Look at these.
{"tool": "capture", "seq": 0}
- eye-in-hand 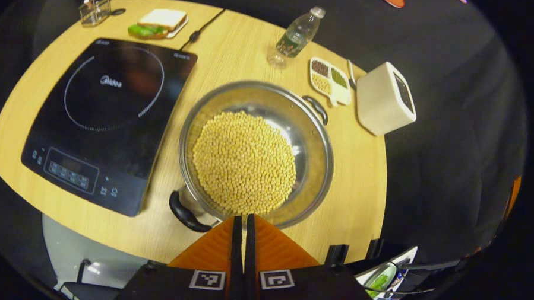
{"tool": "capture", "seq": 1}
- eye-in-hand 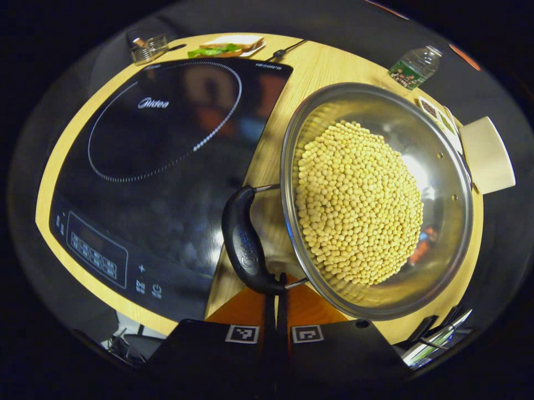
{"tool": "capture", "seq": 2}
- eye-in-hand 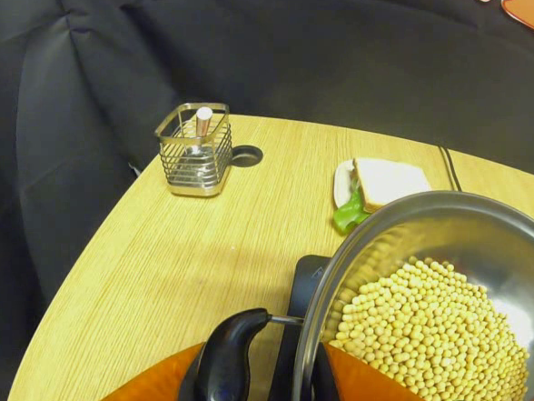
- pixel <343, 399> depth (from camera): 8 centimetres.
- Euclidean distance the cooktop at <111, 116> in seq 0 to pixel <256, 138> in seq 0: 23 centimetres.
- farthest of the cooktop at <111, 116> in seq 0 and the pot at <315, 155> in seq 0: The pot.
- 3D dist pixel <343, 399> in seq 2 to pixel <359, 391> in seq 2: 1 centimetre.
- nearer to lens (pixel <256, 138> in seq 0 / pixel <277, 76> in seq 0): Pixel <256, 138> in seq 0.
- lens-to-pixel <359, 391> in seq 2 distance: 9 centimetres.
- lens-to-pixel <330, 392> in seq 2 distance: 9 centimetres.
